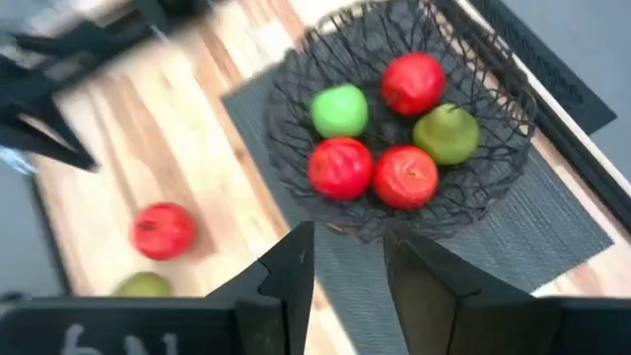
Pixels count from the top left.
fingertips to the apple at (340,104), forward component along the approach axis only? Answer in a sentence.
Projected onto the approach axis, the distance from the fingertips to the apple at (340,104) comes to 0.329 m.
